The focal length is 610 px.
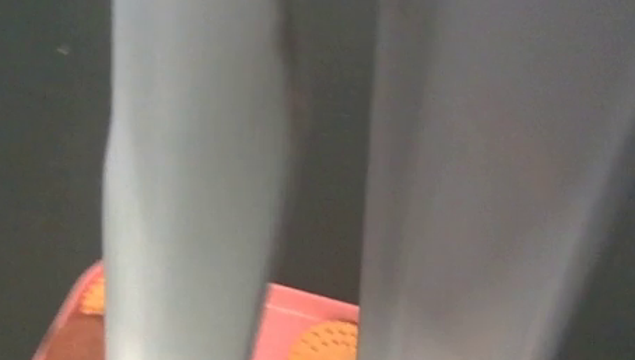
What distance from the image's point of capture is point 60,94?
0.403 metres

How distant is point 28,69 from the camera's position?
419 millimetres

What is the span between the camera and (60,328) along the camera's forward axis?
10.51 inches

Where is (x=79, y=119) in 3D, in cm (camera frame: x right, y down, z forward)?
(-15.8, -4.0, 38.8)

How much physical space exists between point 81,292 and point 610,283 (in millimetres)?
274

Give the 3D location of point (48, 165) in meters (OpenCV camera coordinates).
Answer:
(-0.168, -0.009, 0.363)

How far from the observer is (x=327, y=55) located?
436mm

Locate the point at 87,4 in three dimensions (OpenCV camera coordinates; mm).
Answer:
(-181, -137, 467)

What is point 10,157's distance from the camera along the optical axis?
0.366 m

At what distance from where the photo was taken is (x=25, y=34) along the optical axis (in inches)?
17.43

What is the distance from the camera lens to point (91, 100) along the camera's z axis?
0.400 metres

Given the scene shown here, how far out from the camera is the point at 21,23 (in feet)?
1.479

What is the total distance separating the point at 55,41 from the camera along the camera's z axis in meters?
0.439

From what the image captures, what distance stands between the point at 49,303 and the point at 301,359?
0.452ft
